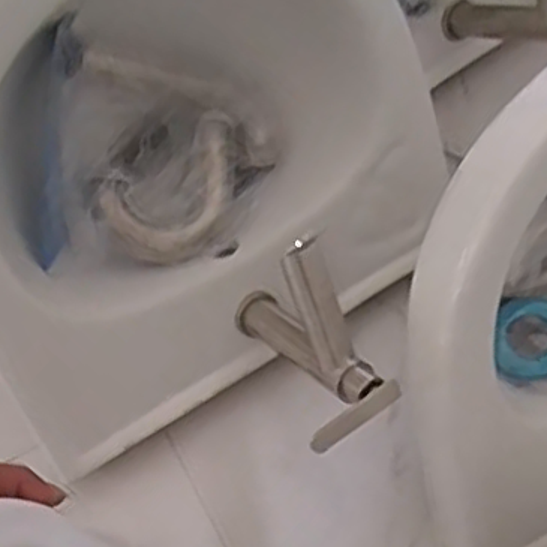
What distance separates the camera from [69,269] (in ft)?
2.20

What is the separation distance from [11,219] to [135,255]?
0.10 m

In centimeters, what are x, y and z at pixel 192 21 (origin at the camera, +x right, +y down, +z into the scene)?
(-6.1, -18.8, 65.7)

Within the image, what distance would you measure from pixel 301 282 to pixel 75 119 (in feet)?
0.75

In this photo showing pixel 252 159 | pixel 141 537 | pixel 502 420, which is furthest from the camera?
pixel 252 159

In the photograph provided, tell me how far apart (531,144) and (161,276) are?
31.8cm

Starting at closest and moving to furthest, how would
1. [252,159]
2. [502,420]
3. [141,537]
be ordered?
[502,420] → [141,537] → [252,159]

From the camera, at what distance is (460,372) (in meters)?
0.55

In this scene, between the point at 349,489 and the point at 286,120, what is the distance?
308 millimetres

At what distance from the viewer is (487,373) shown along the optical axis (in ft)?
1.81

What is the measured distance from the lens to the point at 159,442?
692 mm

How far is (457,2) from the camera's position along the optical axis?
87.1cm

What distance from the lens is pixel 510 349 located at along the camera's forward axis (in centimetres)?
63.1

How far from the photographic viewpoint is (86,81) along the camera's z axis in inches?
25.24

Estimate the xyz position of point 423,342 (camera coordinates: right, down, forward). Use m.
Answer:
(0.092, 0.043, 0.543)

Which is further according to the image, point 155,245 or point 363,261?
point 363,261

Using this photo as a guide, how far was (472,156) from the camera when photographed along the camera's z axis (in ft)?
1.74

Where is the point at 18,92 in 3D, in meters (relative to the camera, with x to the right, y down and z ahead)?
(-0.174, -0.124, 0.587)

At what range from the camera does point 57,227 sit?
26.02 inches

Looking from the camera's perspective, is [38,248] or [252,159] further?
[252,159]

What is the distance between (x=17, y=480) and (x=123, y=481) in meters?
0.17

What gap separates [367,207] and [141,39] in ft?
0.77
